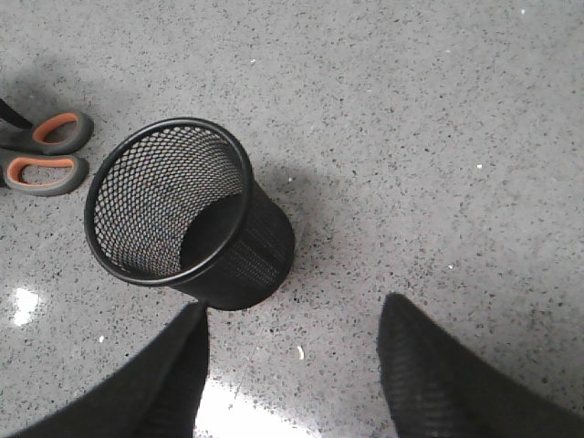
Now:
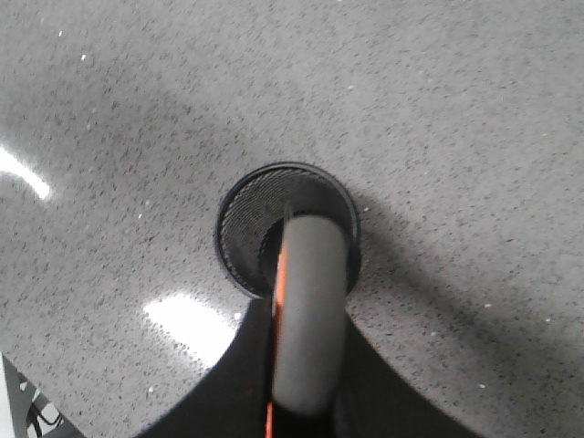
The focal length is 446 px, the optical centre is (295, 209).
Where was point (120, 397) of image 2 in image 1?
out of view
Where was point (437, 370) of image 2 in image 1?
hidden
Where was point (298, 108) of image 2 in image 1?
[201, 94]
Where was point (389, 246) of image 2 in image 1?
[321, 210]
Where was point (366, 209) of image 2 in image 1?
[289, 177]
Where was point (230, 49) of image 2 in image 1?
[124, 56]
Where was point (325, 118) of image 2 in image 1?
[231, 97]
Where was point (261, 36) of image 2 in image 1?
[154, 36]
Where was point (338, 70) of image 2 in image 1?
[236, 48]
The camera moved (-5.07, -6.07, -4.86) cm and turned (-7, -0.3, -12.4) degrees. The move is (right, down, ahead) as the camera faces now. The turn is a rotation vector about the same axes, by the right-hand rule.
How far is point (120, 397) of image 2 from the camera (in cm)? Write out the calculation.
In image 1: out of view, so can't triangulate
Estimated depth ≈ 34.8 cm
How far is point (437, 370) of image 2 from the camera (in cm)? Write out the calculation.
In image 1: hidden, so can't triangulate
Estimated depth ≈ 31.6 cm
